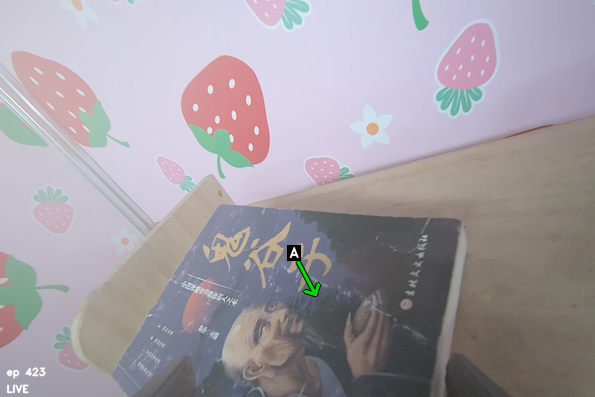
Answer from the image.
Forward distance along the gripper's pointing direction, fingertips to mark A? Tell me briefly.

Estimated 6.4 cm.

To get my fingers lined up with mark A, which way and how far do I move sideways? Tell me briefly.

0.4 cm to the left or so.

